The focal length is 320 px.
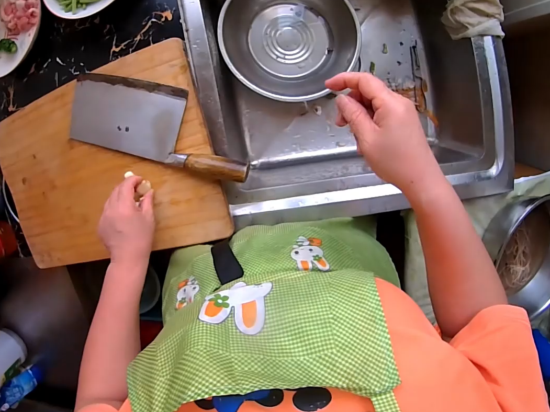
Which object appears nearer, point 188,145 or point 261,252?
point 261,252

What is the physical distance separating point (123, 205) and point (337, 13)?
0.551 meters

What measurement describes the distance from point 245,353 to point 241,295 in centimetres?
6.8

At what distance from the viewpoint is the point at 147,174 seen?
46.1cm

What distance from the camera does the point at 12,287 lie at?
600 mm

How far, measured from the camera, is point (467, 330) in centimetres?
26.8

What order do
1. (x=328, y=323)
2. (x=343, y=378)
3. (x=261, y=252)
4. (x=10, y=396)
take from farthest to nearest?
(x=10, y=396) → (x=261, y=252) → (x=328, y=323) → (x=343, y=378)

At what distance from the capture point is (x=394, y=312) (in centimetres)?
25.9

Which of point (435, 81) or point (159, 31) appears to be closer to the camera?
point (159, 31)

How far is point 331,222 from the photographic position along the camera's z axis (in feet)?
1.540

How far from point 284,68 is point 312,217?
0.331 meters

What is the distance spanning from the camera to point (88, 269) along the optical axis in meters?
0.617

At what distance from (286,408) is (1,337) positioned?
84.0cm

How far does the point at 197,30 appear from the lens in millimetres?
432

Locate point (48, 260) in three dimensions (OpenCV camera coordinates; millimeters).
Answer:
(-444, 110, 520)

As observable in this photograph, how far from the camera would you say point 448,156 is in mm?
624

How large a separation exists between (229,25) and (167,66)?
271 millimetres

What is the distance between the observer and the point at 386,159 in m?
0.257

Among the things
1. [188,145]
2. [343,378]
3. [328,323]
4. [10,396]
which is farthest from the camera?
[10,396]

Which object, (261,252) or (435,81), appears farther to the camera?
(435,81)

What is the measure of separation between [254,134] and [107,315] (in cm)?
47.0

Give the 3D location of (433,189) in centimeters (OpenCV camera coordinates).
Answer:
(13.7, -1.4, 25.5)

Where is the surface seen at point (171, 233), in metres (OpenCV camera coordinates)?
(-0.162, 0.043, 0.488)
